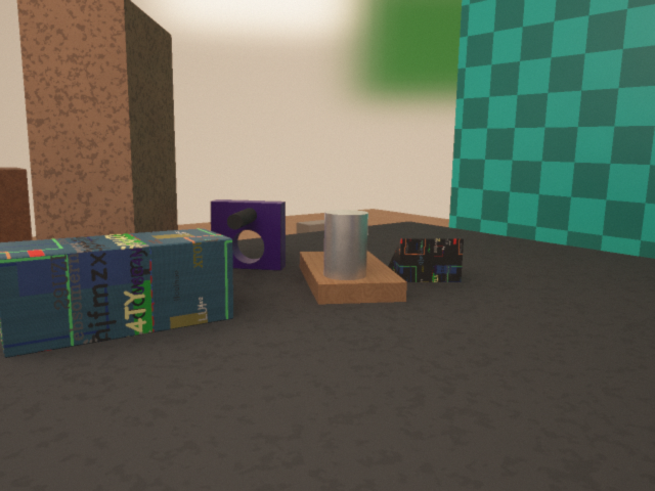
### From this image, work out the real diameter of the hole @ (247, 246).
1.4 in

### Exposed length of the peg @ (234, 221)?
2.1 in

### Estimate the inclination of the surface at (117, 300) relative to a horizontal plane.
90°

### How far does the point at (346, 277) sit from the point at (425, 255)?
4.0 in

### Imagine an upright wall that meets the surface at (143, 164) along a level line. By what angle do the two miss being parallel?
0°

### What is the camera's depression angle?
10°

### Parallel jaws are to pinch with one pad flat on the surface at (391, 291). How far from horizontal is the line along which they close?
0°

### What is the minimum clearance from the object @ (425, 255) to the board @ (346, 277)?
0.5 in

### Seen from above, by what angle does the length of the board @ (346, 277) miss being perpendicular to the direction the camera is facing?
81°

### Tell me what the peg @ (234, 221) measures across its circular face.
0.6 in

